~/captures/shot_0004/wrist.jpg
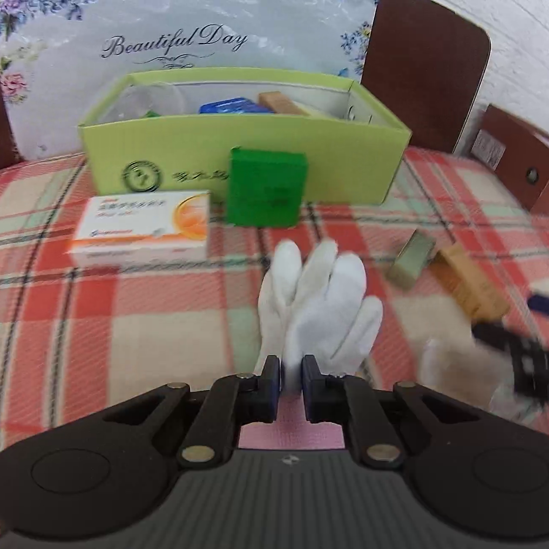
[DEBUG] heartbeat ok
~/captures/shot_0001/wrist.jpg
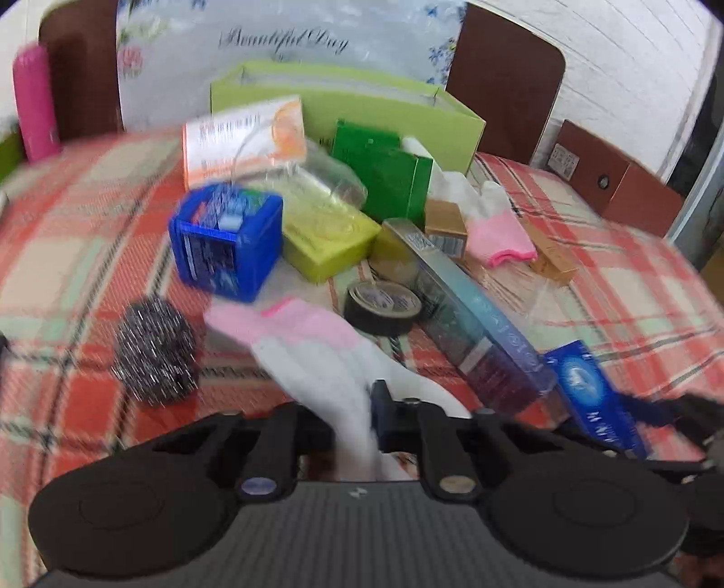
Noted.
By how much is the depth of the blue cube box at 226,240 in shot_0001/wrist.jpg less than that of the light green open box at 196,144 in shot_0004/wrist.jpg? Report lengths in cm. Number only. 5.4
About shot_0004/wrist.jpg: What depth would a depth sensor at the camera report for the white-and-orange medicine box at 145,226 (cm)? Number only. 21.6
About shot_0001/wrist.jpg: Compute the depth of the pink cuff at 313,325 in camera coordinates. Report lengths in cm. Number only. 16.7
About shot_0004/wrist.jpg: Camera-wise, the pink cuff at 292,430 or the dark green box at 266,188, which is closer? pink cuff
